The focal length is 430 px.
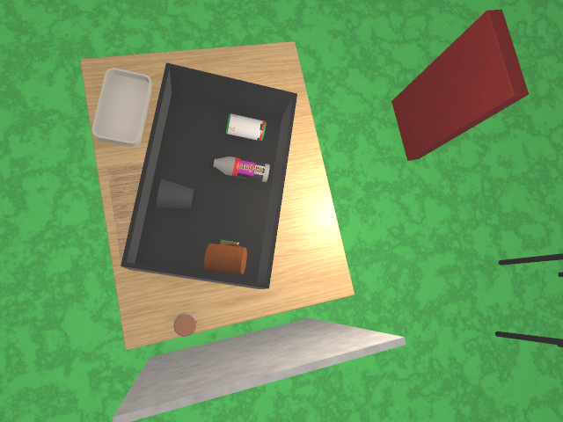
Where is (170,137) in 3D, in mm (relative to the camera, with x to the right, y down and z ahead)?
(-360, -238, 1380)

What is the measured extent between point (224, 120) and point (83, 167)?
0.915 meters

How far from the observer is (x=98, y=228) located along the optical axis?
193.8cm

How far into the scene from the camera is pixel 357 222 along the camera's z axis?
2.206 metres

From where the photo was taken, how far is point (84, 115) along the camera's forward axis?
2.020 metres

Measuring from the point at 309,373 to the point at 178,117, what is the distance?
132.2 cm

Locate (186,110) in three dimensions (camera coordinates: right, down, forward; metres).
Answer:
(-0.315, -0.332, 1.408)

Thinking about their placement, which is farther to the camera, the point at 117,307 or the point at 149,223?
the point at 117,307

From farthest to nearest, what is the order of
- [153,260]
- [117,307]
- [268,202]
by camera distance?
[117,307]
[268,202]
[153,260]

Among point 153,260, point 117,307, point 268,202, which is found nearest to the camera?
point 153,260

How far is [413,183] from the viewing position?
2.316m

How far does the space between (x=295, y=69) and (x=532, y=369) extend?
199.5 cm

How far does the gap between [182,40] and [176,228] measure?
128.4 cm

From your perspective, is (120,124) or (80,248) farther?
(80,248)

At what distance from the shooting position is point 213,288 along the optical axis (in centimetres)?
132.2

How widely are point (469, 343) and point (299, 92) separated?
1.592m

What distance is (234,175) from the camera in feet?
4.480

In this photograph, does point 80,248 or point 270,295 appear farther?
point 80,248

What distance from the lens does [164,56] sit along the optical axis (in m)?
1.430

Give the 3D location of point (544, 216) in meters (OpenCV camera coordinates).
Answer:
(1.515, 0.033, 2.453)

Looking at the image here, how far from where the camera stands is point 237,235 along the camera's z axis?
4.480ft

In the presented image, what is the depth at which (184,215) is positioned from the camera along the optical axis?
1.342m

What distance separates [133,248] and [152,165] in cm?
25.5
